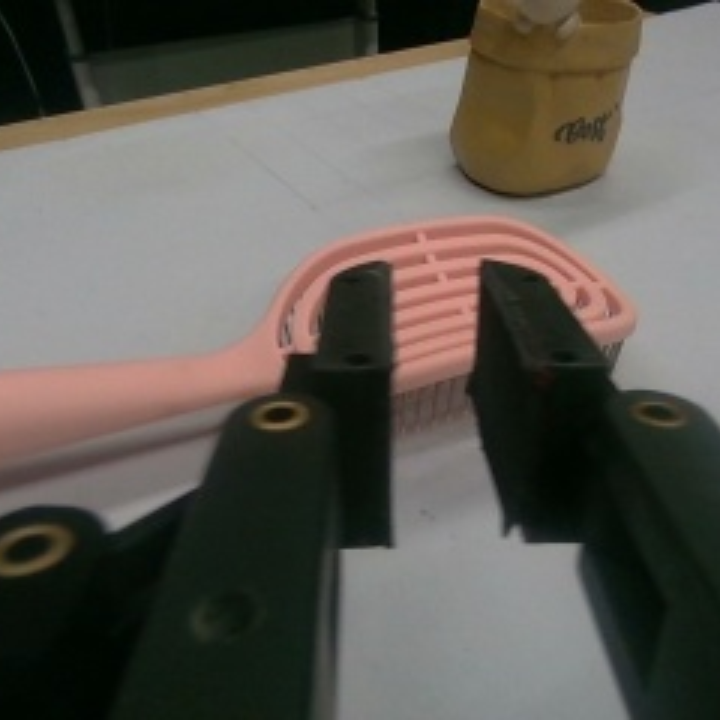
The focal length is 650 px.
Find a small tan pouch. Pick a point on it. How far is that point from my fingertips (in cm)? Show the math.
Where the fingertips would meet: at (429, 333), depth ~ 10.8 cm
Small tan pouch: at (541, 88), depth ~ 28.6 cm
Ahead = object depth - fingertip depth = 28.6 - 10.8 = 17.8 cm
Right of the fingertips ~ 5.7 cm
Down from the fingertips ~ -11.6 cm
Distance = sqrt(ahead**2 + right**2 + down**2) = sqrt(17.8**2 + 5.7**2 + (-11.6)**2) = 22.0 cm
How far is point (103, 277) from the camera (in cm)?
26.3
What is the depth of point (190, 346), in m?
0.231
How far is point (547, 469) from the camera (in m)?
0.087
